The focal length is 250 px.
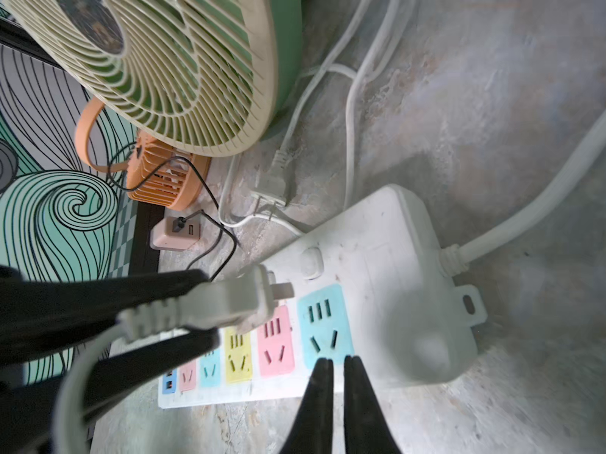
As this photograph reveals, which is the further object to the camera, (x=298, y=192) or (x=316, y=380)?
(x=298, y=192)

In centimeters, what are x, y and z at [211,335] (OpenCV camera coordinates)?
(-3.4, 3.8, 10.2)

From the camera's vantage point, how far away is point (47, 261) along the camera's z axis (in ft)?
1.90

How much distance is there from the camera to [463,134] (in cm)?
12.5

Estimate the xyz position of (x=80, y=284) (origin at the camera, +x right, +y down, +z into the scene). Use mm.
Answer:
(-76, 18, 98)

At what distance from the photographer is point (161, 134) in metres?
0.26

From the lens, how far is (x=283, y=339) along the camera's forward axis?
0.16 metres

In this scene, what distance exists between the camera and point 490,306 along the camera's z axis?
0.350 ft

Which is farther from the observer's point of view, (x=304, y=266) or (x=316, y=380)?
(x=304, y=266)

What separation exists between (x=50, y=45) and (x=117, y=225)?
36.9cm

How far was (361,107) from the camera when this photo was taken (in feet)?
0.59

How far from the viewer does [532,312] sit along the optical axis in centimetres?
9.5

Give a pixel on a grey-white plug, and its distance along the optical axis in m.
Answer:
[234, 300], 0.095 m

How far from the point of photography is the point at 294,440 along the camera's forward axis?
6.1 cm

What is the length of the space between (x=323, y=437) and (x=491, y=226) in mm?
107

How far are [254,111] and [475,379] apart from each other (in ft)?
0.67

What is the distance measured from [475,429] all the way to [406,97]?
0.548 ft

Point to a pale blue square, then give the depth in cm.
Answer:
(319, 326), 13.8 cm
